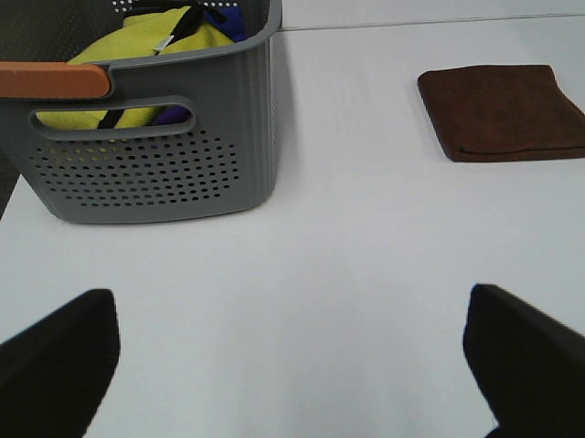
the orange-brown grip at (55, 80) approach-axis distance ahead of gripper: 19.1 cm.
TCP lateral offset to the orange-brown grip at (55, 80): Left 14.3 cm.
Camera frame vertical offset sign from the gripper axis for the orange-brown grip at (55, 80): Up.
